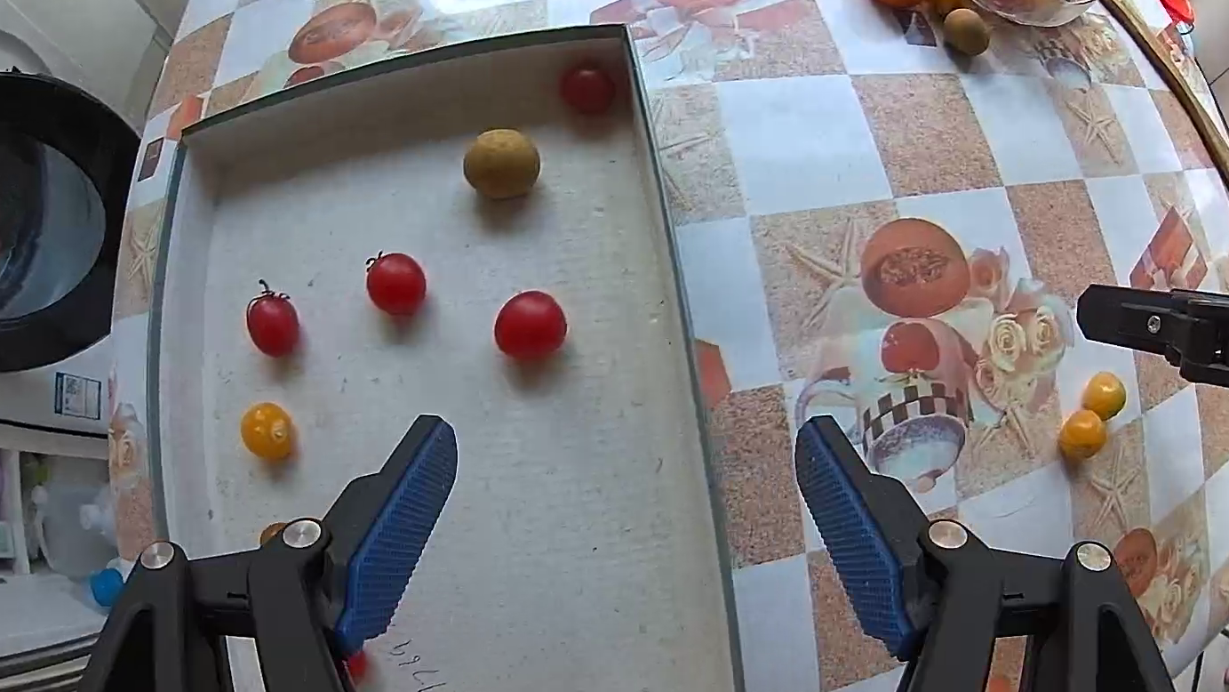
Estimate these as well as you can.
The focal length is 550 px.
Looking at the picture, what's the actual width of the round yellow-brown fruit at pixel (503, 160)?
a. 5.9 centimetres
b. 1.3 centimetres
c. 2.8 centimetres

c.

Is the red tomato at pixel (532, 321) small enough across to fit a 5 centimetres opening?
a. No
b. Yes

b.

